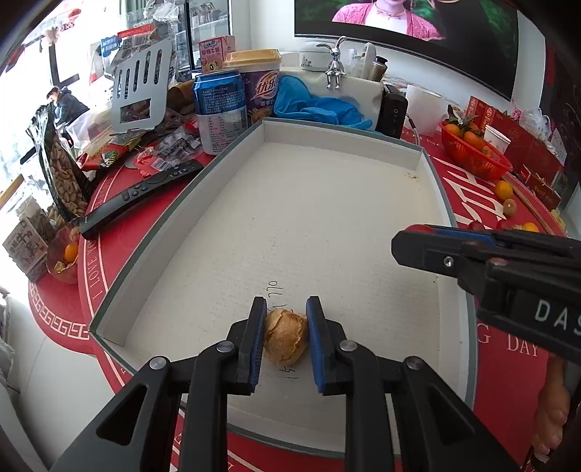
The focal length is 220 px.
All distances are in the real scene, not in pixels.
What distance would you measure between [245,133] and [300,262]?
0.534 feet

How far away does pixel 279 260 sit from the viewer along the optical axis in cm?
15.4

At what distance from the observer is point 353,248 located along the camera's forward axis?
0.526 ft

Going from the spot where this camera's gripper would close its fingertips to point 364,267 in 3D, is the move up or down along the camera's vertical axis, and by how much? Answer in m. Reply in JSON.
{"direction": "up", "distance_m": 0.021}

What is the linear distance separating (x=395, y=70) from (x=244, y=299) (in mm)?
1964

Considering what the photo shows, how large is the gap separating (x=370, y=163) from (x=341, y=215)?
10.6 cm

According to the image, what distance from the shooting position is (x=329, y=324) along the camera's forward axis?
9.5 cm

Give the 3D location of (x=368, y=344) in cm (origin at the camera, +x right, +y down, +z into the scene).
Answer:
(4.9, 5.7, 11.5)

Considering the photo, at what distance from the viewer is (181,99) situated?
29.1 cm

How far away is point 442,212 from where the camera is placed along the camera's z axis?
0.496 ft

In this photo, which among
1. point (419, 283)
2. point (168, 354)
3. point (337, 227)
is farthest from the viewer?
point (337, 227)

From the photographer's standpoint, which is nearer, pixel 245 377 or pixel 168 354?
pixel 245 377

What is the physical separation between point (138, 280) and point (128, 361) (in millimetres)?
56

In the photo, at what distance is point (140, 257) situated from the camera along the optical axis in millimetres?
125

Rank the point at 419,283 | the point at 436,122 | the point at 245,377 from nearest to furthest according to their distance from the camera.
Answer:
the point at 245,377 < the point at 419,283 < the point at 436,122

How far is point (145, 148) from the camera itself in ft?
0.836

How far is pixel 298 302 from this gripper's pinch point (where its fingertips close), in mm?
9

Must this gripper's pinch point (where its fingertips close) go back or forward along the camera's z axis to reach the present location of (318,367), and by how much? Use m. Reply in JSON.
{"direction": "back", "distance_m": 0.058}

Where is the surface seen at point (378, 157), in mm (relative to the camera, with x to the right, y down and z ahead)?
(113, -109, 237)

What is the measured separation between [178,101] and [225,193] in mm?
261

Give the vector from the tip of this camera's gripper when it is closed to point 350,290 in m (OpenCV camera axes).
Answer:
(0.042, -0.007, 0.008)

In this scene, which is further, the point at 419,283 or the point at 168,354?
the point at 419,283

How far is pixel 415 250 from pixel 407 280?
0.055 metres

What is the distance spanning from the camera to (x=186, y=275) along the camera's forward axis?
14.7cm

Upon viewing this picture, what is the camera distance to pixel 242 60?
19.9 cm

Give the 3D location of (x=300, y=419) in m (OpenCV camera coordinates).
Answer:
(0.008, 0.088, 0.090)

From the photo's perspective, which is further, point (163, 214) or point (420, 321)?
point (163, 214)
